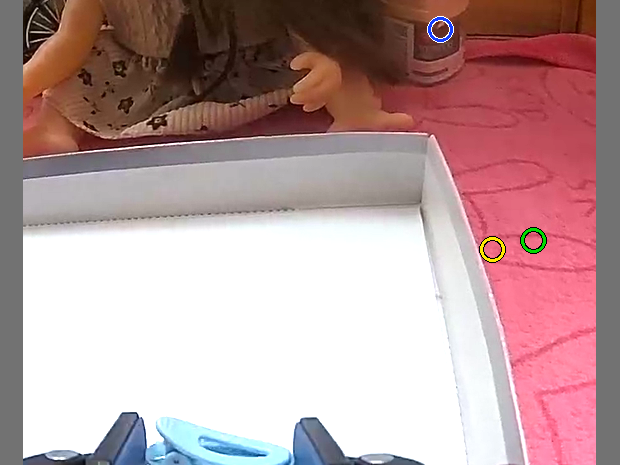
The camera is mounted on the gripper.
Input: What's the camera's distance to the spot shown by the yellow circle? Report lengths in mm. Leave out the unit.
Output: 236
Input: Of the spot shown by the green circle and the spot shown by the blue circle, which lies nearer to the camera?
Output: spot shown by the green circle
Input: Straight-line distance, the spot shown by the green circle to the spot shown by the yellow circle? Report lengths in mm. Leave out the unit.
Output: 19
